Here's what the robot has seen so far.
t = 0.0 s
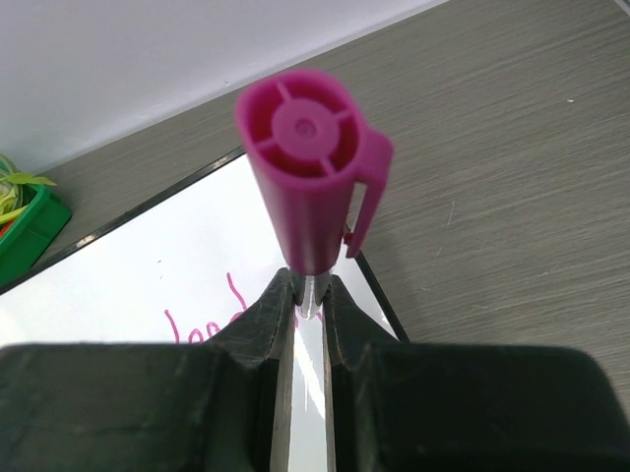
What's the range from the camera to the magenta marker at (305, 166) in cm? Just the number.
5.8
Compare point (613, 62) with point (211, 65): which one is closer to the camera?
point (613, 62)
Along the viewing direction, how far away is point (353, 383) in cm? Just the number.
4.6
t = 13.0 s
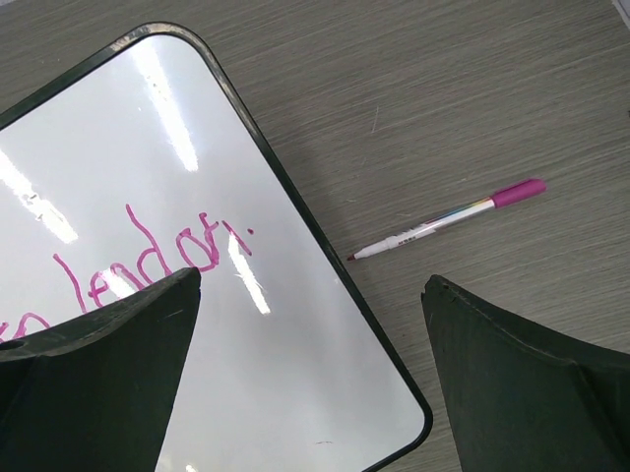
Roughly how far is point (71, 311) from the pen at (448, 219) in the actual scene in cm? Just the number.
26.8
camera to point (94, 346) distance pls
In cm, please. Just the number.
8.0
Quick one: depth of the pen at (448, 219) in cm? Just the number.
31.3
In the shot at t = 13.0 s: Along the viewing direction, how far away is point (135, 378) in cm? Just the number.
9.8
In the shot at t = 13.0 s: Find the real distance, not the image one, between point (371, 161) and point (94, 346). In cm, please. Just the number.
29.5
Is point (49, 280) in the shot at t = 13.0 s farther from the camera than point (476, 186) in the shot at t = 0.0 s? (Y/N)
N
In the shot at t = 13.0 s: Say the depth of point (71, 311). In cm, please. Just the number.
20.9
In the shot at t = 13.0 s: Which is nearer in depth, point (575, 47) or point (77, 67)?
point (77, 67)
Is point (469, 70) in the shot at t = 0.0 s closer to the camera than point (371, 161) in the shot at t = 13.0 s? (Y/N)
N
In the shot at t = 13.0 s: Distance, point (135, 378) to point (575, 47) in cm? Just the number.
42.0
